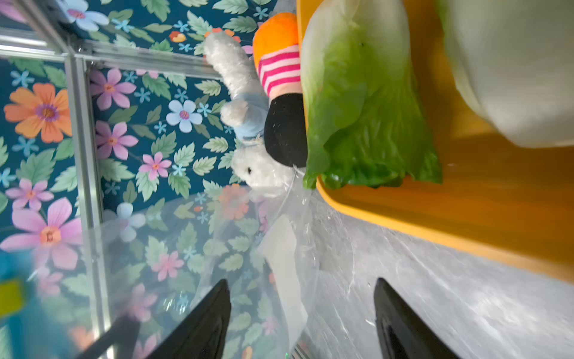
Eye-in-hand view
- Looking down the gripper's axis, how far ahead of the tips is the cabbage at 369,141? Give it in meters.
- 0.065 meters from the fingertips.
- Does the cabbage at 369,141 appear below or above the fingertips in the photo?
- In the photo, the cabbage at 369,141 is above the fingertips.
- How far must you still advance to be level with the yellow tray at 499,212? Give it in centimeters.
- 3.7 centimeters more.
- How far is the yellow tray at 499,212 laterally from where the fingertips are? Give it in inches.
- 4.8 inches to the right, approximately.
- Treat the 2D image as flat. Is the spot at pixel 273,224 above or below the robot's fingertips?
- The spot at pixel 273,224 appears above the robot's fingertips in the 2D image.
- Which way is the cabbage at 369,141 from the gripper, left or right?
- From what I can see, right.
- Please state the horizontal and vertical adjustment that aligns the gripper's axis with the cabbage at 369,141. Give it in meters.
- The gripper should go 0.047 meters to the right and 0.047 meters up.
